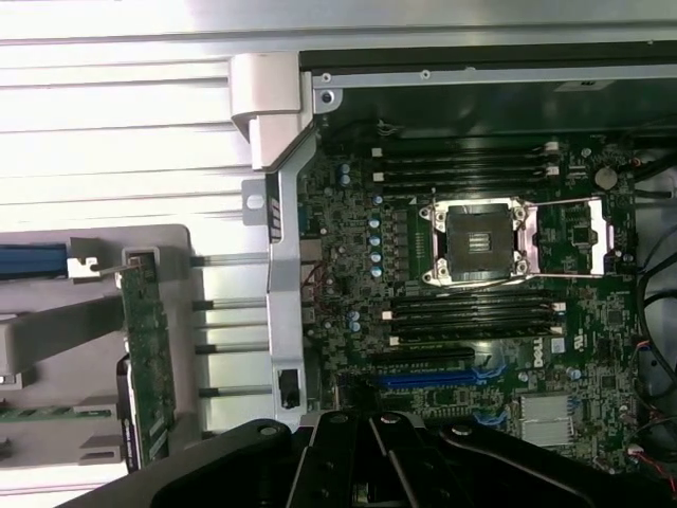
(1) Say the depth of the gpu at pixel <143, 360>. Round it. Tell me briefly.
Solution: The gpu at pixel <143, 360> sits about 30 centimeters away.
(2) Could you tell me how far apart the gpu at pixel <143, 360> and pixel <410, 329> really are? Round it. Tell me briefly.
Solution: Estimated: 21 centimeters.
(3) Seen from the camera, which is farther off, pixel <647, 97> or pixel <541, 187>? Tell me briefly.
Solution: Pixel <541, 187> is the more distant one.
(4) For the log: distance between pixel <321, 343> and pixel <647, 97>? Round it. Tell me briefly.
Solution: Just about 29 centimeters.
(5) I'd like the distance from the camera to pixel <66, 152>. Round it. Tell me briefly.
Solution: It's about 37 centimeters away.
(6) distance from camera to pixel <410, 329>? Round it. Tell me briefly.
Solution: About 36 centimeters.
(7) How far away does pixel <505, 212> sit from the point where this was shot? Round it. Tell me briefly.
Solution: The depth is 36 centimeters.
